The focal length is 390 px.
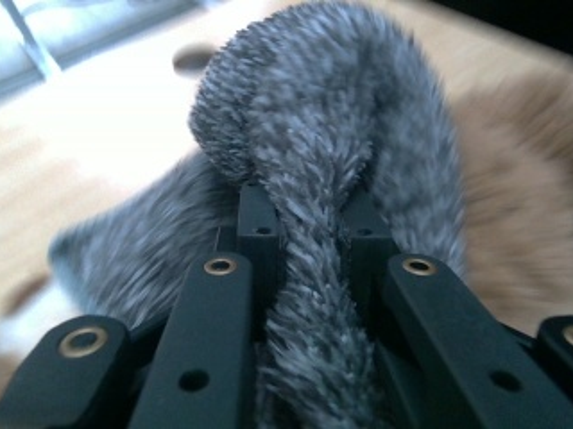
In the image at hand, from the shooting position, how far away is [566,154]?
294 mm

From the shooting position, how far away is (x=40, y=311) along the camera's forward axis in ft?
0.79

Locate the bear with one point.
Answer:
[521, 179]

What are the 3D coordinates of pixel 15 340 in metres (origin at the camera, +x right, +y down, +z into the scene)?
(-0.167, 0.078, 0.231)

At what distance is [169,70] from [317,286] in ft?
1.23

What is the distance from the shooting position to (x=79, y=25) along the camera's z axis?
1.62 metres

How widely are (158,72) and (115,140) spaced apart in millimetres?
101

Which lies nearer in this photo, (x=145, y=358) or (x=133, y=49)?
(x=145, y=358)

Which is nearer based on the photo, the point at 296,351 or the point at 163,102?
the point at 296,351

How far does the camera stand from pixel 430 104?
0.12m

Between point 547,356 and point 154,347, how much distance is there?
0.07 meters

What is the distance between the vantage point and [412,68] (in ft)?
0.40

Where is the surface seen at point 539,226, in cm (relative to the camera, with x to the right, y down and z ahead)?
(17.3, 0.8, 27.1)

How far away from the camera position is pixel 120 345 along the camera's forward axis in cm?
5.9

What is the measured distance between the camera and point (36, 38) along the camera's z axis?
1560mm

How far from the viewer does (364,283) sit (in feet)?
0.28

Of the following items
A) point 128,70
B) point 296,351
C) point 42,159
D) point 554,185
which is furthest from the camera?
point 128,70

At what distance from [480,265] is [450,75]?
0.20 metres
